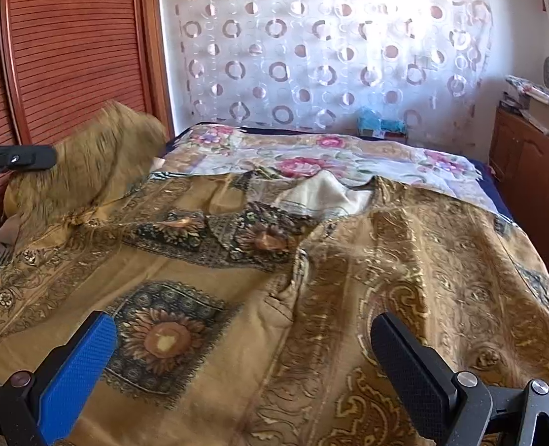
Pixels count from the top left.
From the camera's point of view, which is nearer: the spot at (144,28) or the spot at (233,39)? spot at (144,28)
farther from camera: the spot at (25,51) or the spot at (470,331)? spot at (25,51)
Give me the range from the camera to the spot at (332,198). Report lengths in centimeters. 31.4
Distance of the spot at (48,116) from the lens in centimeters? 74.2
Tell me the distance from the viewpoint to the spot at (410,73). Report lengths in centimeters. 166.5
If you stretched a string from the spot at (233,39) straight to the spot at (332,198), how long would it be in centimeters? 197.8
